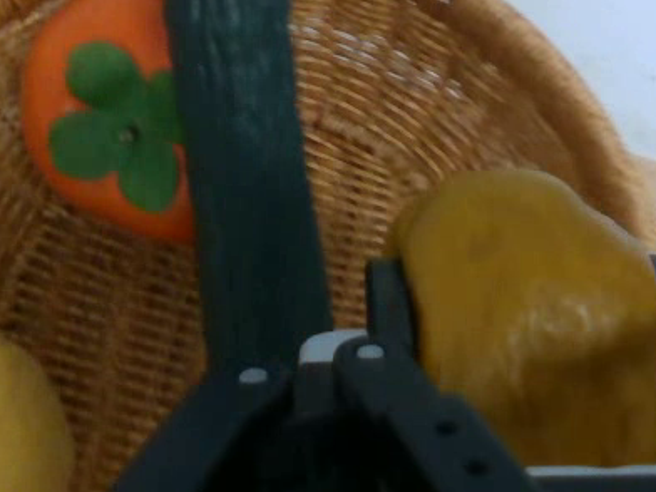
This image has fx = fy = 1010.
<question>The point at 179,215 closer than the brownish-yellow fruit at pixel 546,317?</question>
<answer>nope</answer>
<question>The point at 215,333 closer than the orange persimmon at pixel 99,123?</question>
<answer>yep</answer>
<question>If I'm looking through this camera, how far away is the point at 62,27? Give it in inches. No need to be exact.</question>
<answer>12 in or so.</answer>
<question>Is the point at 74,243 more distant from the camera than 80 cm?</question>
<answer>nope</answer>
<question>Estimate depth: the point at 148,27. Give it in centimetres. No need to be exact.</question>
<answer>It's roughly 31 cm from the lens.</answer>
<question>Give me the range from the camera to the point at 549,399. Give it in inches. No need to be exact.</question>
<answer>Around 6 in.</answer>
